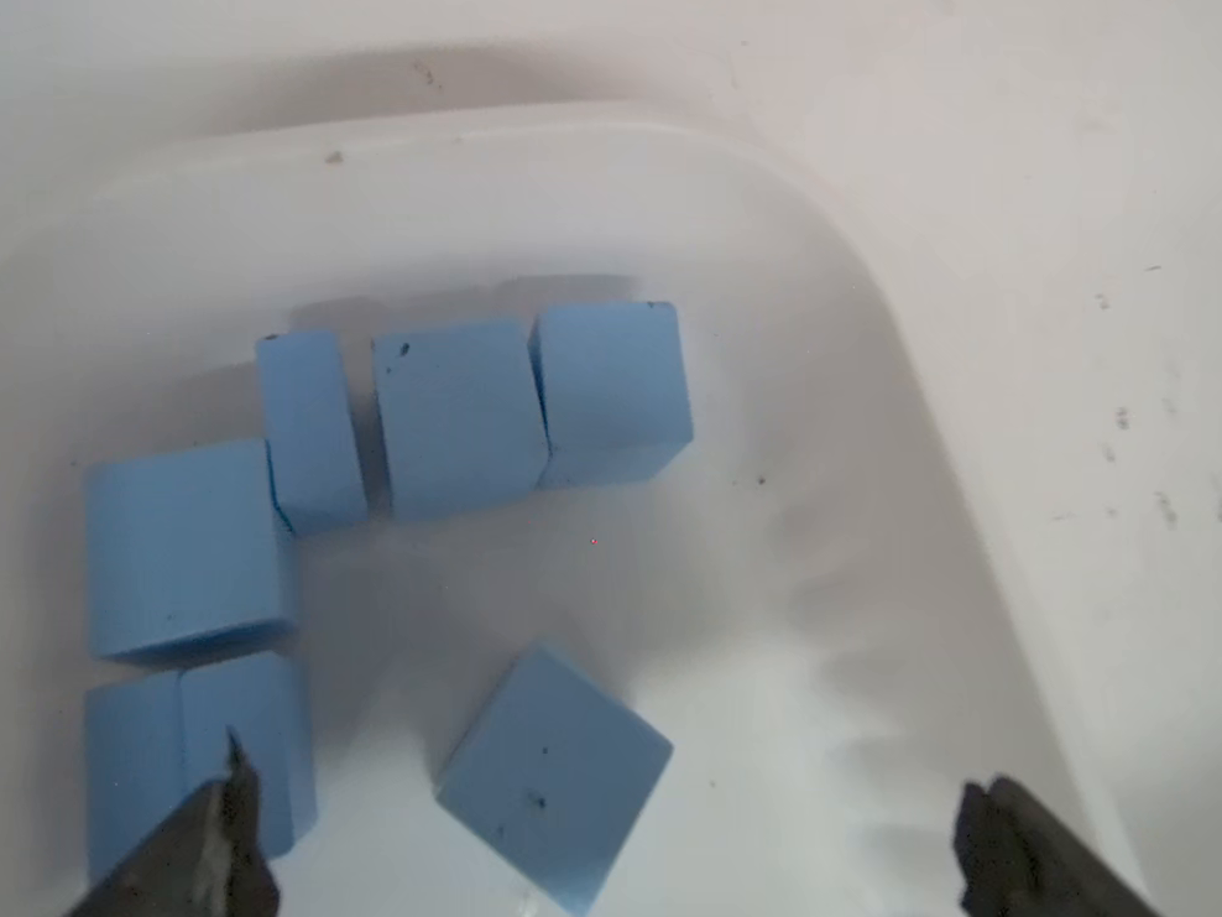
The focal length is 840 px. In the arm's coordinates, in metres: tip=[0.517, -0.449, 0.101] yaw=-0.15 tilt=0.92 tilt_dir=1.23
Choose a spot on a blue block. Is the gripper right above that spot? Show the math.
Blue block: at (553, 772)
Spot straight below the gripper: (533, 798)
Error right in the picture ≈ 0.003 m
Error up in the picture ≈ 0.003 m
Picture right, in the arm's axes = (cos(yaw), sin(yaw)) = (cos(-0.15), sin(-0.15)) = (0.989, -0.149)
Picture up, in the arm's axes = (-sin(yaw), cos(yaw)) = (0.149, 0.989)
Move = error right · picture right + error up · picture up = 0.003 · (0.989, -0.149) + 0.003 · (0.149, 0.989) = (0.003, 0.003) m
New position = tip + move = (0.517, -0.449) + (0.003, 0.003) = (0.520, -0.446) m
Length of the move = √(0.003² + 0.003²) = 0.004 m
Lined up (within 0.02 m)? 0.004 < 0.02, so yes
